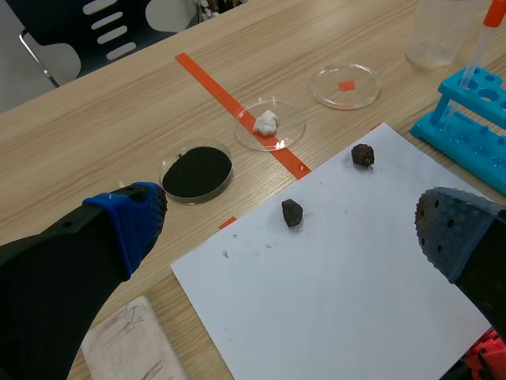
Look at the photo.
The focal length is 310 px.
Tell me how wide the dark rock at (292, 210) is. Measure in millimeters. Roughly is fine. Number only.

20

